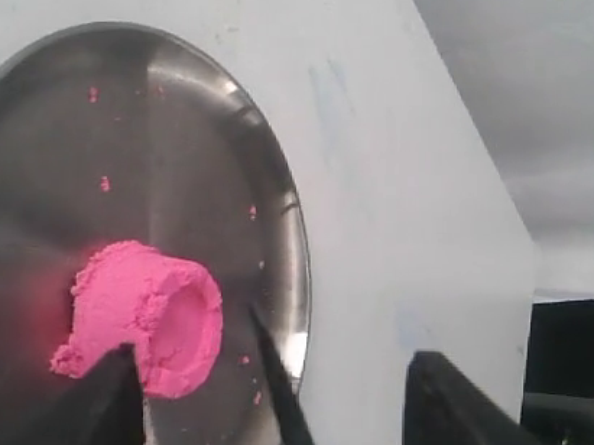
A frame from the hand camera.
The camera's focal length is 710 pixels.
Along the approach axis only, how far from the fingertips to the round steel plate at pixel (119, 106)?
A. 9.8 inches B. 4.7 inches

A

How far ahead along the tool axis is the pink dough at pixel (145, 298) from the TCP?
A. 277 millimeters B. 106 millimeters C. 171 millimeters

C

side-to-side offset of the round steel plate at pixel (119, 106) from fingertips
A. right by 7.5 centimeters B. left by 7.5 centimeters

B

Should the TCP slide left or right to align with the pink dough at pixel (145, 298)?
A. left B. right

A

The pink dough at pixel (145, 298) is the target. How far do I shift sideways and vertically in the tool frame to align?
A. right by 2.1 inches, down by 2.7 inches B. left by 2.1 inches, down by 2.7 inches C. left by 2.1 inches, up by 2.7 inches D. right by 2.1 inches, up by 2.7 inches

B

